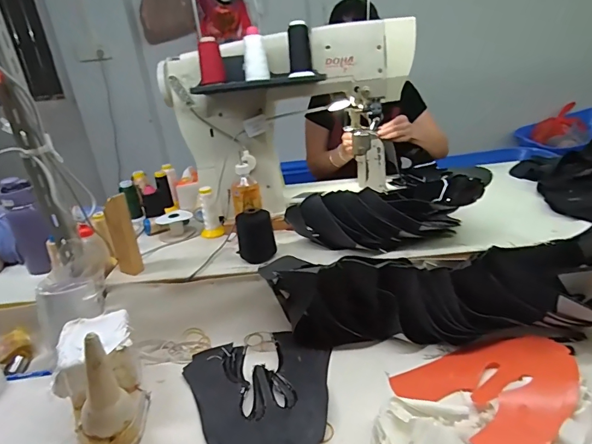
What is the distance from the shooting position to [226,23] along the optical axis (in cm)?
223.2

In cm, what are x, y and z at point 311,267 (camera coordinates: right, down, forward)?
(2.7, 8.2, 75.3)

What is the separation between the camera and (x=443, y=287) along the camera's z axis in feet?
2.433

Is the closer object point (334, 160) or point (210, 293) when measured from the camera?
point (210, 293)

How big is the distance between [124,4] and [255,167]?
5.976 feet

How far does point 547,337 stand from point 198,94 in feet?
2.848

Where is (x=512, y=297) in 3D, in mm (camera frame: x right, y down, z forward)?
(371, 129, 718)

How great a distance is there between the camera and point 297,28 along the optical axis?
0.904 m

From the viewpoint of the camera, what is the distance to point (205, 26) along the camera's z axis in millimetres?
2394

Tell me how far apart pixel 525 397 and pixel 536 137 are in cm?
221.9

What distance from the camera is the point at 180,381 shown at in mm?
732

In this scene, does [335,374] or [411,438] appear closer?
[411,438]

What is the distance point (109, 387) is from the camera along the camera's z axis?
23.00 inches

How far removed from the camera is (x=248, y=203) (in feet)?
3.118

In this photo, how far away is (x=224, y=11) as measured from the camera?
2189 millimetres

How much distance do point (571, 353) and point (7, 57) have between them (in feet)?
3.344

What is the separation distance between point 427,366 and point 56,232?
0.714 meters

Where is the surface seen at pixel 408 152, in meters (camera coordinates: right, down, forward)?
(0.352, -0.217, 1.316)

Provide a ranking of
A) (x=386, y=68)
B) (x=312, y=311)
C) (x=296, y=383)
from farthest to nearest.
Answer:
(x=386, y=68) → (x=312, y=311) → (x=296, y=383)

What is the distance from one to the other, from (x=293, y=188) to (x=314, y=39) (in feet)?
1.387

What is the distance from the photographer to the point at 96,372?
57.7 centimetres

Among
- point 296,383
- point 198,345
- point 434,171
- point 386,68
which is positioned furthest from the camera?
point 434,171
